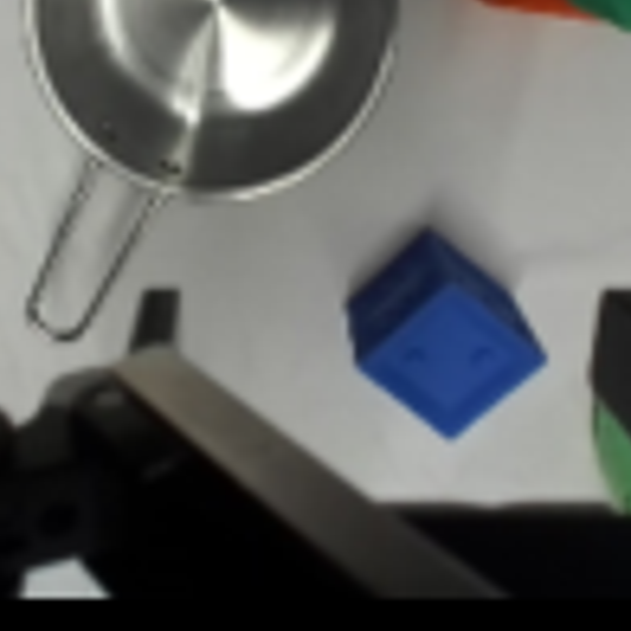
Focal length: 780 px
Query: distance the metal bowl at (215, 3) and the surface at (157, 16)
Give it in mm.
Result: 24mm.
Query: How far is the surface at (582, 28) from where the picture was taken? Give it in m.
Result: 0.316m.
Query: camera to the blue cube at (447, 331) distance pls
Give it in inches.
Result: 12.8in.
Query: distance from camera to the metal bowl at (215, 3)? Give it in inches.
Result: 11.7in.
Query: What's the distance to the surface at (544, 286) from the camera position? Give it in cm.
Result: 37.4cm.
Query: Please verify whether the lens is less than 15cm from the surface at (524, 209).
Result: Nope.
